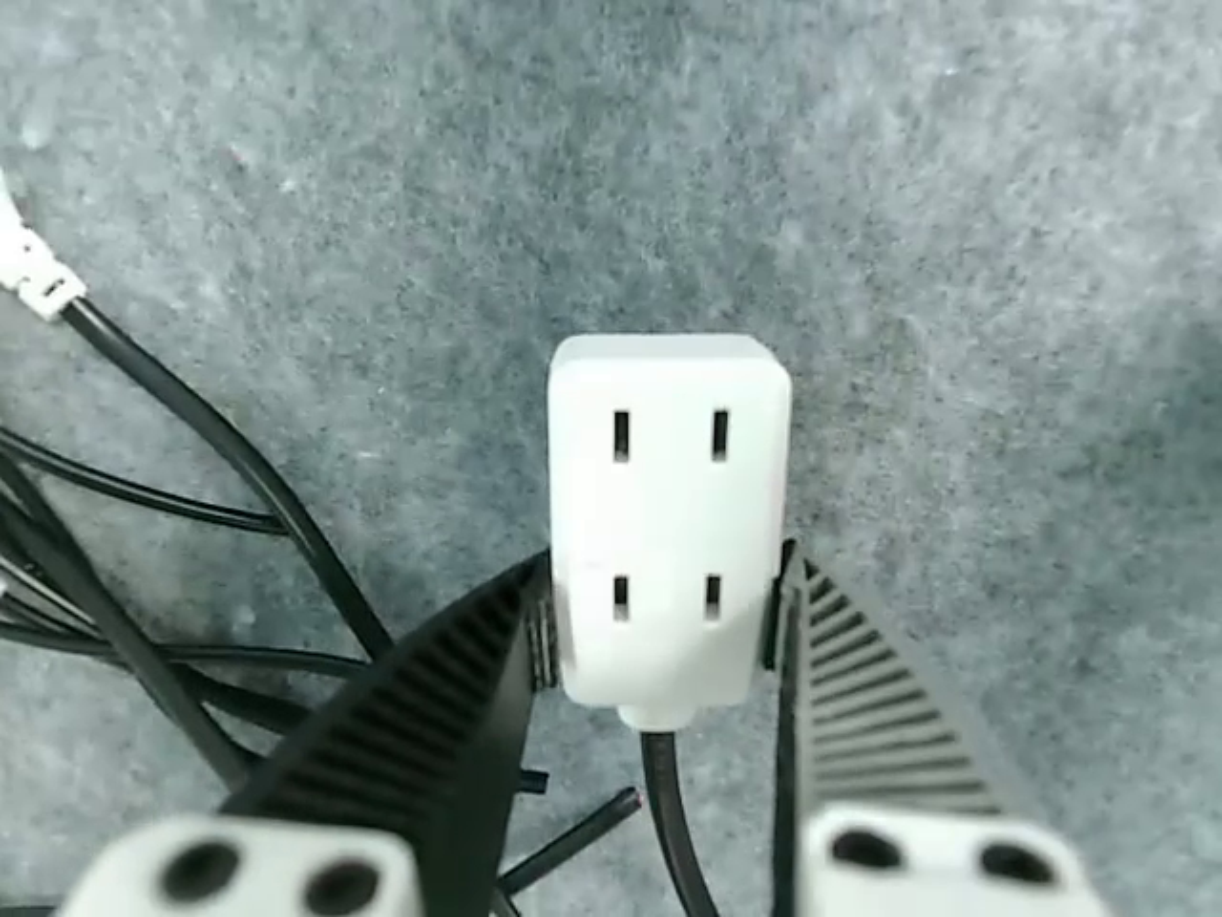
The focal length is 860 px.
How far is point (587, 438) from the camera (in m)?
0.116
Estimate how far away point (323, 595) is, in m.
0.176
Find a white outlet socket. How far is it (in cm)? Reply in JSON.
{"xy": [669, 440], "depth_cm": 11.5}
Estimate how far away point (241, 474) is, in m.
0.167
